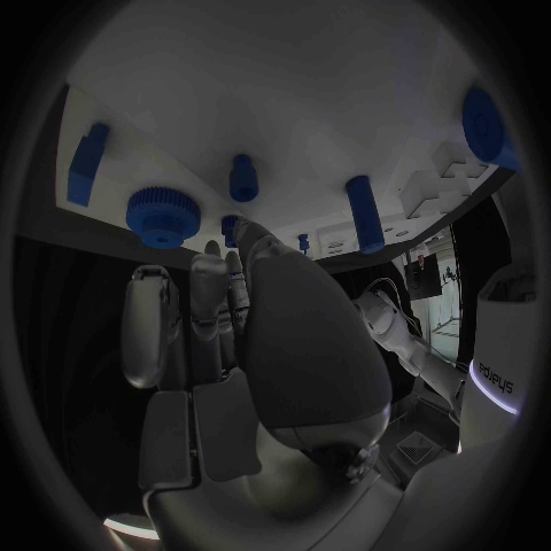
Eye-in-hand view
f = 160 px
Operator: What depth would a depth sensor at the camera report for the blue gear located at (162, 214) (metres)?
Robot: ~0.089 m
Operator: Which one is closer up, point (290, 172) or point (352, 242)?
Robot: point (290, 172)
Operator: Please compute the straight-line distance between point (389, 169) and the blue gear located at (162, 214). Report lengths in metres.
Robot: ~0.155 m
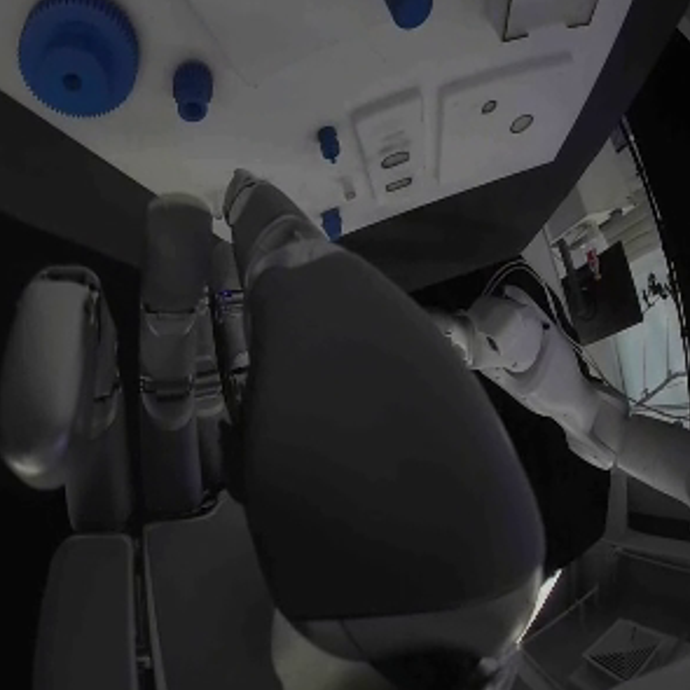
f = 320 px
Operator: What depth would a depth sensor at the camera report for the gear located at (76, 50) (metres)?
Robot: ~0.074 m
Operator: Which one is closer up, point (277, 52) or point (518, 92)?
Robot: point (277, 52)
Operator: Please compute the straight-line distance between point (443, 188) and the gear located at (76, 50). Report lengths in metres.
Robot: ~0.328 m
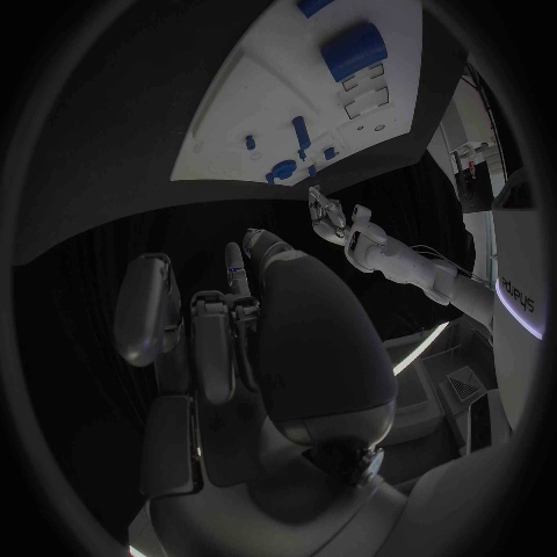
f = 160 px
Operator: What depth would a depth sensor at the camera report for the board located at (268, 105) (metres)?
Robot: ~0.141 m
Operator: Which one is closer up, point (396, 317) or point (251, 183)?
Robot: point (251, 183)
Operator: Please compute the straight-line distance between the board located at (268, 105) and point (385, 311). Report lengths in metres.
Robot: ~1.268 m
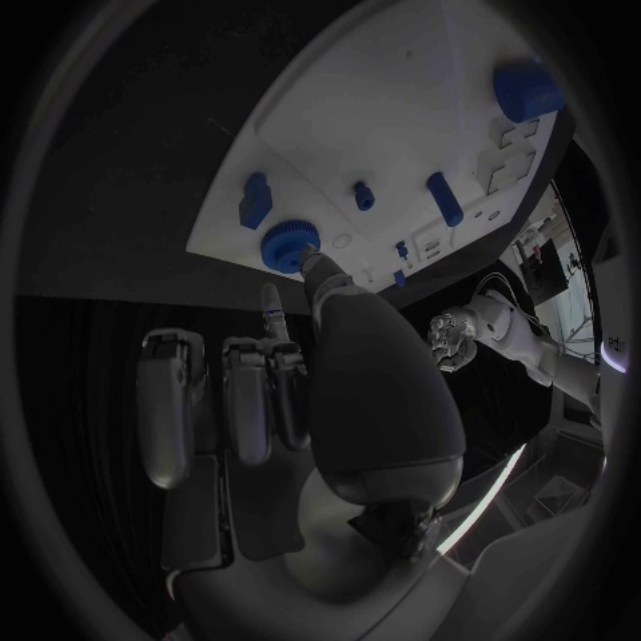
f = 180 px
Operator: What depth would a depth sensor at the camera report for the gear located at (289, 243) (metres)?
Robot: ~0.158 m
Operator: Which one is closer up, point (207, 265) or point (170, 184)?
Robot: point (170, 184)
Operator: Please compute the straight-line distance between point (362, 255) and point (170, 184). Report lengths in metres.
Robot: ~0.227 m
